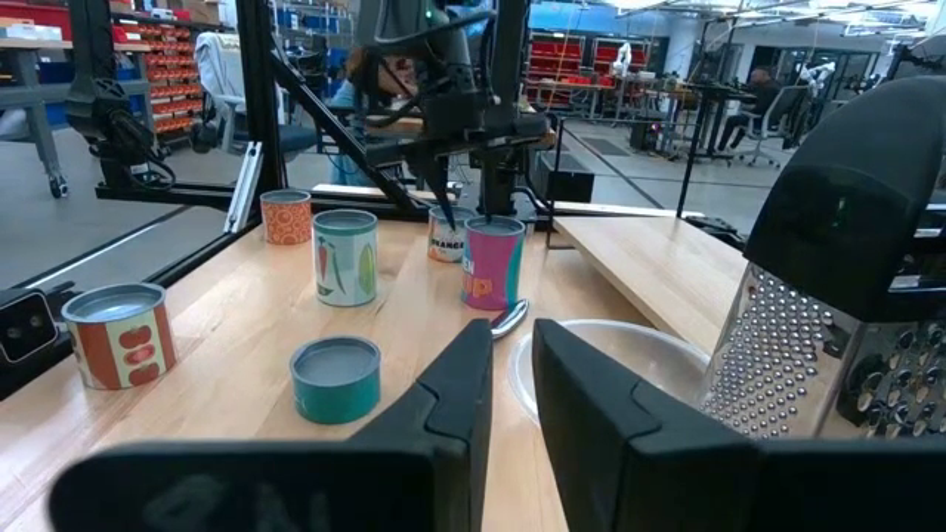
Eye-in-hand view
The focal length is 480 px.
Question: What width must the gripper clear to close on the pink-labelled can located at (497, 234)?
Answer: 0.057 m or so.

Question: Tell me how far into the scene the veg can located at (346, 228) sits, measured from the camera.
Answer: I'd say 0.465 m.

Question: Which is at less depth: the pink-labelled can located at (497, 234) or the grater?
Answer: I'd say the grater.

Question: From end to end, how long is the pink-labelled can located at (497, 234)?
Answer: About 0.101 m, I think.

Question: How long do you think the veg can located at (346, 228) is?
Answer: It measures roughly 0.102 m.

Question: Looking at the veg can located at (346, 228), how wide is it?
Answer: About 0.060 m.

